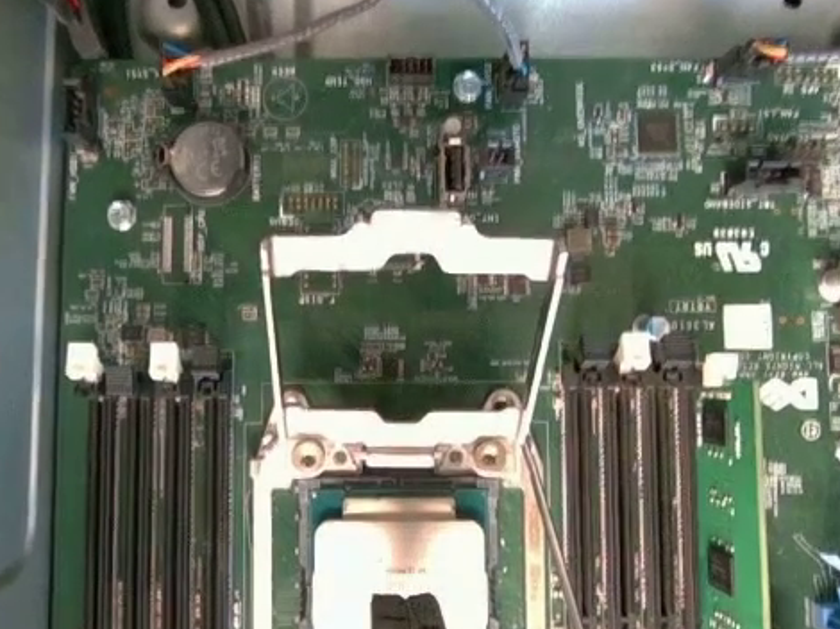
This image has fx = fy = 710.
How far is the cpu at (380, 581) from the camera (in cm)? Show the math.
True size ~ 4.3 cm
Endpoints: (311, 584), (486, 577)
Size in pixels = sqrt((486 - 311)**2 + (584 - 577)**2) = 175 px
Distance from the camera = focal length * true size / size in pixels = 710 * 4.3 / 175 = 17.4 cm
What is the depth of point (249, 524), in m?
0.183
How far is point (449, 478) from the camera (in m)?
0.181
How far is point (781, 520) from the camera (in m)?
0.184
